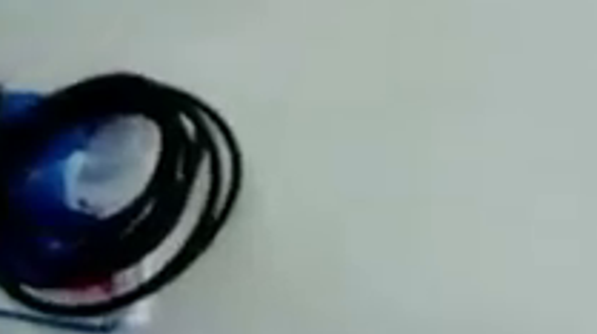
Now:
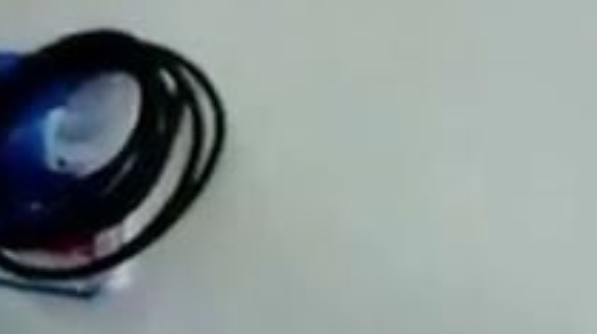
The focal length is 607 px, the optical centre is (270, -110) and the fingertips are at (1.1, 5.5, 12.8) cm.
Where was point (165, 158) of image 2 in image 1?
[184, 200]
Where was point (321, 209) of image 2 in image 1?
[334, 249]
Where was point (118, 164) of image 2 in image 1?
[138, 206]
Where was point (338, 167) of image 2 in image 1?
[350, 207]
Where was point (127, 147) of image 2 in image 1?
[146, 190]
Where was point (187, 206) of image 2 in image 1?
[204, 247]
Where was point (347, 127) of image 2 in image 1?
[358, 168]
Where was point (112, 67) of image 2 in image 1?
[130, 109]
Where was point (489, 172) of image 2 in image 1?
[496, 207]
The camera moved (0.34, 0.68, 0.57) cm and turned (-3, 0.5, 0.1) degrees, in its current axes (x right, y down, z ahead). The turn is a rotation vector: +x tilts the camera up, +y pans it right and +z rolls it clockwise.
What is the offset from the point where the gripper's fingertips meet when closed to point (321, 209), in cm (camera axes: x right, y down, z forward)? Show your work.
In image 1: (334, 249)
Lens distortion: too large to triangulate
Depth ≈ 18.7 cm
Right of the camera ≈ 1.7 cm
Down from the camera ≈ 11.0 cm
Offset = (right, down, depth) - fingertips = (1.7, 11.0, 18.7) - (1.1, 5.5, 12.8) = (0.6, 5.5, 5.9) cm
Between the fingers? no
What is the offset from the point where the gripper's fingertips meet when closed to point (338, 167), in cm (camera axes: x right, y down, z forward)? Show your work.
In image 1: (350, 207)
Lens distortion: too large to triangulate
Depth ≈ 19.7 cm
Right of the camera ≈ 2.4 cm
Down from the camera ≈ 9.8 cm
Offset = (right, down, depth) - fingertips = (2.4, 9.8, 19.7) - (1.1, 5.5, 12.8) = (1.3, 4.3, 6.9) cm
Between the fingers? no
